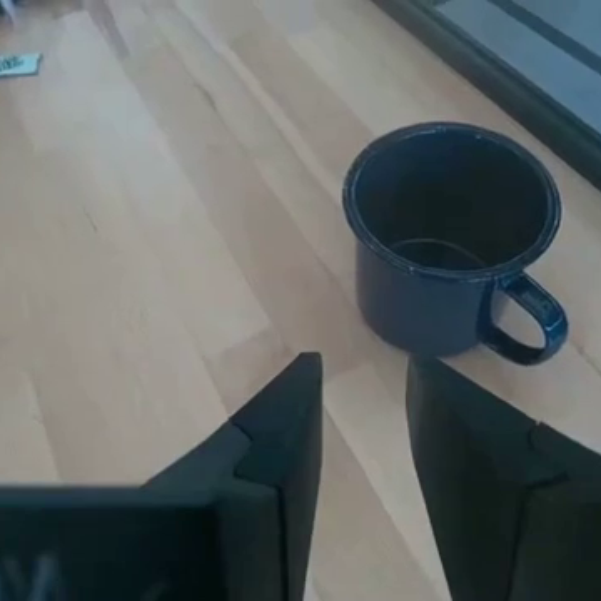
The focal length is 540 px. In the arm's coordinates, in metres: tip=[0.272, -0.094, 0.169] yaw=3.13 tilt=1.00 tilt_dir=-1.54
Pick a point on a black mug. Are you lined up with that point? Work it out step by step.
Black mug: at (454, 236)
Spot straight below the gripper: (362, 571)
Offset right in the picture ≈ 0.066 m
Offset up in the picture ≈ 0.183 m
Picture right, in the arm's axes = (cos(yaw), sin(yaw)) = (cos(3.13), sin(3.13)) = (-1.000, 0.012)
Picture up, in the arm's axes = (-sin(yaw), cos(yaw)) = (-0.012, -1.000)
Move = offset right × picture right + offset up × picture up = 0.066 × (-1.000, 0.012) + 0.183 × (-0.012, -1.000) = (-0.068, -0.182) m
New position = tip + move = (0.272, -0.094) + (-0.068, -0.182) = (0.204, -0.276) m
Length of the move = √((-0.068)² + (-0.182)²) = 0.194 m
Lined up (within 0.02 m)? 0.194 ≥ 0.02, so no
